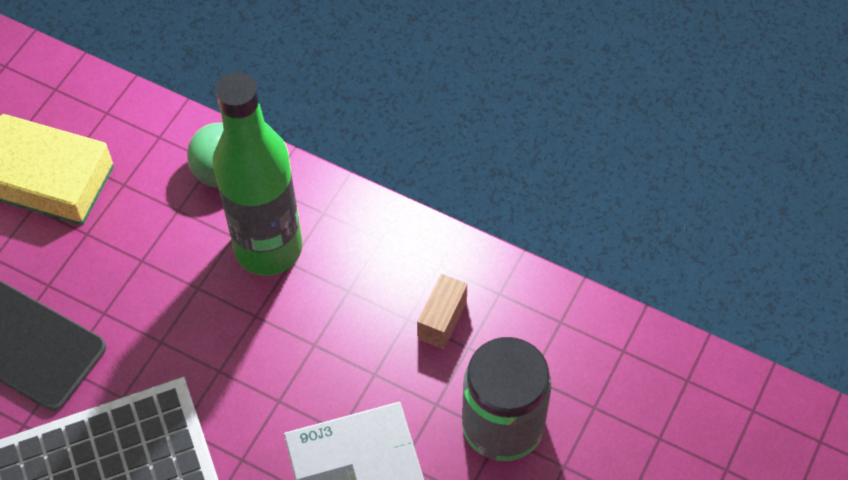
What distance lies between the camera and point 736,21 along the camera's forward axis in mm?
2375

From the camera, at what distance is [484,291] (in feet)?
4.026

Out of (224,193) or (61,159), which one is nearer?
(224,193)

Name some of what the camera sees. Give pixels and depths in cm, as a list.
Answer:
- sponge (51, 170): 124.7 cm
- jar (505, 398): 106.9 cm

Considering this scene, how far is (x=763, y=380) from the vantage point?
3.882 ft

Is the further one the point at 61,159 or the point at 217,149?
the point at 61,159

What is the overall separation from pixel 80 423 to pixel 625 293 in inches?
44.50

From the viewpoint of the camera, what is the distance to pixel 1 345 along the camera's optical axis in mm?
1196

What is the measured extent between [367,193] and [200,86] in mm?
1105

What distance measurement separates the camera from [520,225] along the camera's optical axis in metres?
2.183

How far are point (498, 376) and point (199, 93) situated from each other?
1.345 metres

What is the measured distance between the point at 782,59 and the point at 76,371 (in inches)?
58.97

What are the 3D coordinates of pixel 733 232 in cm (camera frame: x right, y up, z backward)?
(46.8, 1.1, -217.3)

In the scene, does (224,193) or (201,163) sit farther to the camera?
(201,163)

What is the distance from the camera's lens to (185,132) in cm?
131.2

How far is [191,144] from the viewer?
1.249 meters

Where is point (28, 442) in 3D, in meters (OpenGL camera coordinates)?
(-0.315, -0.161, -1.143)

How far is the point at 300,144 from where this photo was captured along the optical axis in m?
2.260
